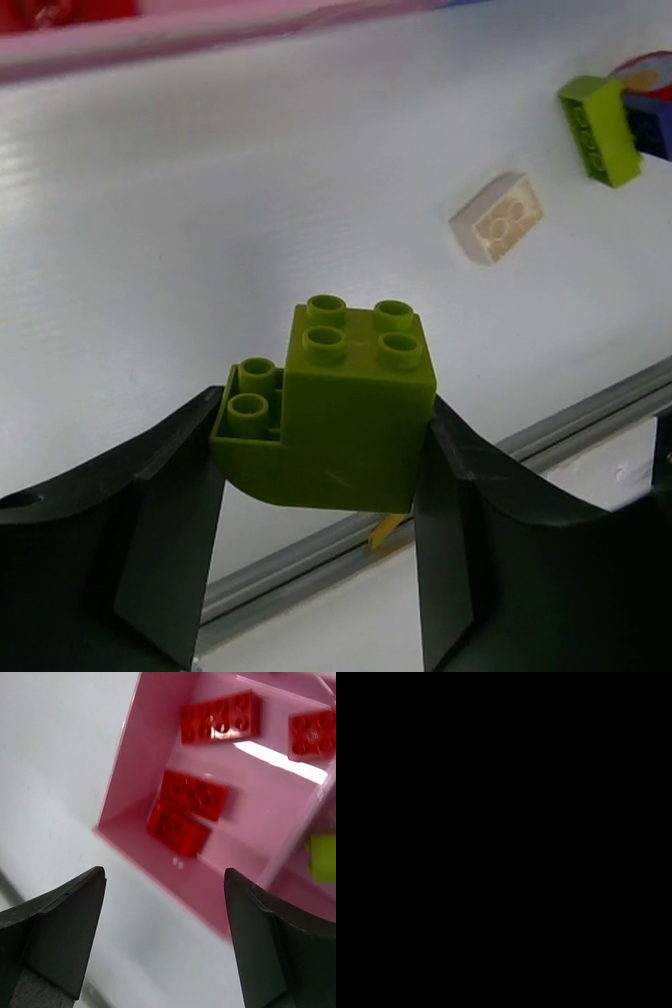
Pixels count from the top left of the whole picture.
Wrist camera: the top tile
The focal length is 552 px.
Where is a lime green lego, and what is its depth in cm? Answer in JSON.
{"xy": [331, 408], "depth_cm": 11.6}
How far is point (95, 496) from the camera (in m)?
0.077
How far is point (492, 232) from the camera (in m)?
0.318
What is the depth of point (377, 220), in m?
0.307
